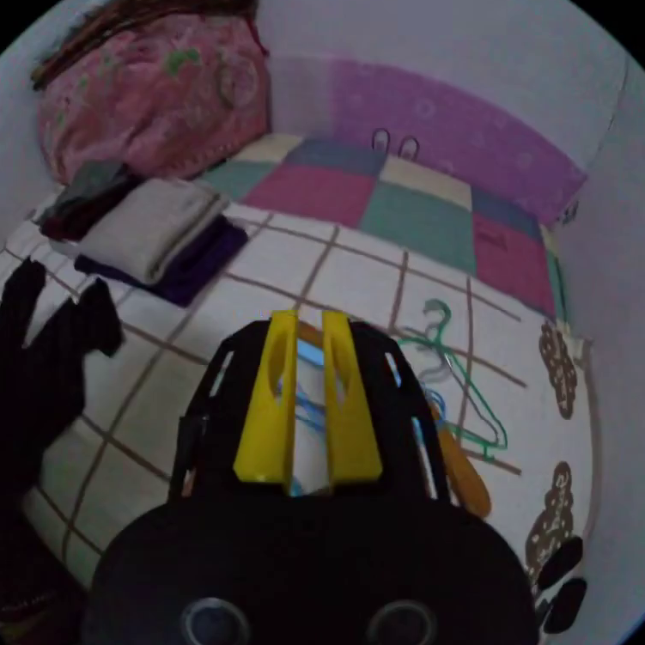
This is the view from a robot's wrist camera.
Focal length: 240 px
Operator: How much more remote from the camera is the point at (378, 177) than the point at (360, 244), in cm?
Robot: 18.4 centimetres.
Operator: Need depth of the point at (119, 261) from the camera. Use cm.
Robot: 35.4 centimetres.
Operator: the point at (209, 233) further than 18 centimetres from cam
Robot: Yes.
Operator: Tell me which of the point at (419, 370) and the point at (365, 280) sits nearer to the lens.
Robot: The point at (419, 370).
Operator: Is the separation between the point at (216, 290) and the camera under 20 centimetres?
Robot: No.
